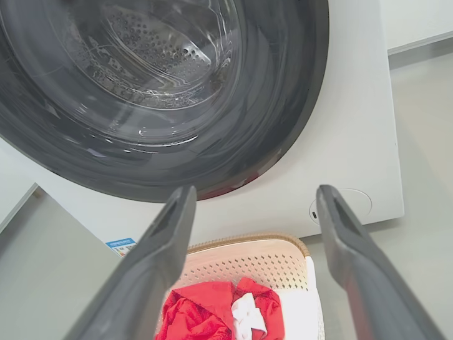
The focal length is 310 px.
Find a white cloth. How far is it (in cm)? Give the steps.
Location: (249, 320)
Opposite edges: (233, 325), (265, 325)
Apparent size = 265 - 233 = 32 px
Physical size: about 4.9 cm
Depth = focal length * physical size / apparent size = 310 * 4.9 / 32 = 47.5 cm
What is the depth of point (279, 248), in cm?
48.9
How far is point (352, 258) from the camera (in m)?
0.08
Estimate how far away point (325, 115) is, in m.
0.42
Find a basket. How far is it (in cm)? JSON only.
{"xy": [268, 257], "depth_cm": 51.2}
